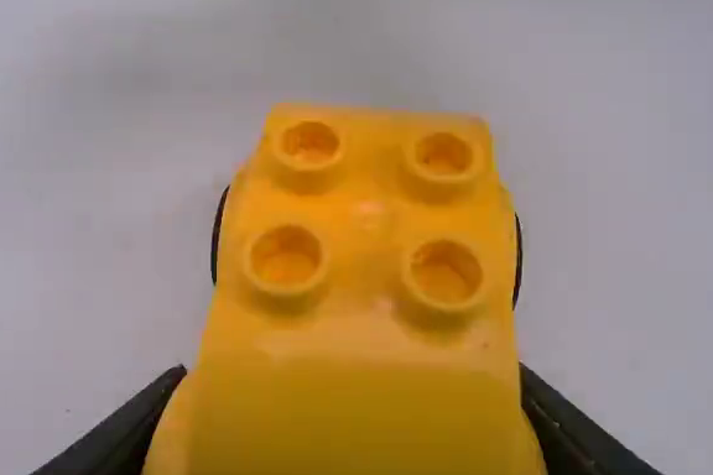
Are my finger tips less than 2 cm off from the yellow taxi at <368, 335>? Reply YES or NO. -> NO.
